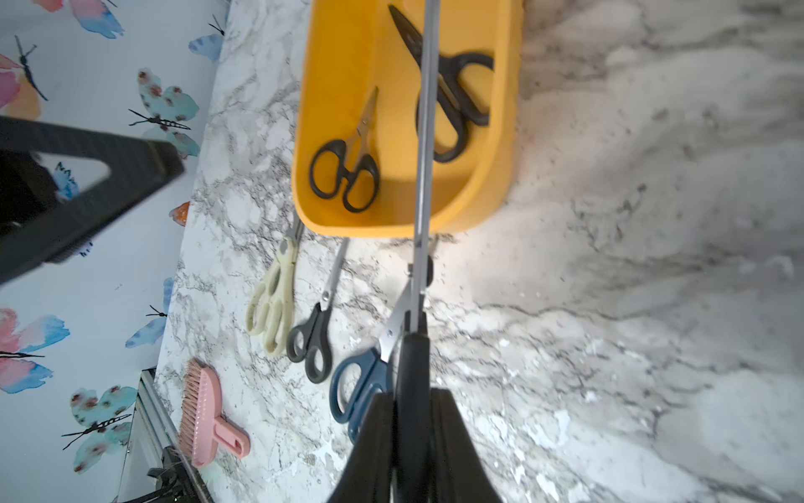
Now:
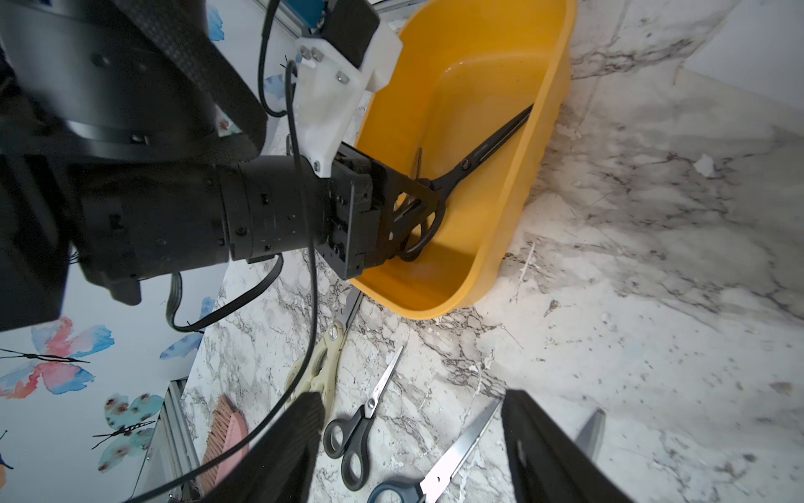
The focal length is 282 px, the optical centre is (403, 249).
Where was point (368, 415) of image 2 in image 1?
[324, 308]
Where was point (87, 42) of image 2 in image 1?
moved
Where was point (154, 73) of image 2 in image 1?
moved
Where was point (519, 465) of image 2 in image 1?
on the gripper
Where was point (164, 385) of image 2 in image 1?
[135, 375]
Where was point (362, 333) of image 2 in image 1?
[311, 239]
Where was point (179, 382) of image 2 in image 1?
[151, 371]
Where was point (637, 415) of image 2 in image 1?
[550, 197]
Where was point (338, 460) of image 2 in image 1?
[302, 363]
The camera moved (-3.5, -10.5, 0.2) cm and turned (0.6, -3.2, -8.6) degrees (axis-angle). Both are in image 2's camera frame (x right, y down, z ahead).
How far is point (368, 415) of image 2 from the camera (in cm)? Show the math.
In image 1: (324, 308)
Lens distortion: small, but non-square pixels can throw off triangulation
Depth by eye ≈ 27.2 cm
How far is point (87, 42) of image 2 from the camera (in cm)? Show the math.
In image 1: it moved, so can't triangulate
Depth by eye ≈ 7.5 cm
